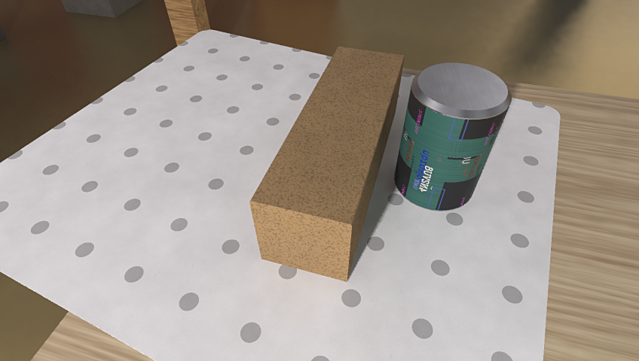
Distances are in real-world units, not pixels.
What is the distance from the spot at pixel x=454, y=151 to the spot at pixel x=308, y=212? 0.123 m
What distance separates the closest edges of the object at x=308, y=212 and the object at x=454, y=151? 0.016 m
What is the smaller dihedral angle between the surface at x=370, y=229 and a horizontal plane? 0°
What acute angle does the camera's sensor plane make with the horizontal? 44°
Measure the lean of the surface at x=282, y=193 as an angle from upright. 90°
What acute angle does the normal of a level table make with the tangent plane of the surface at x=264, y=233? 0°
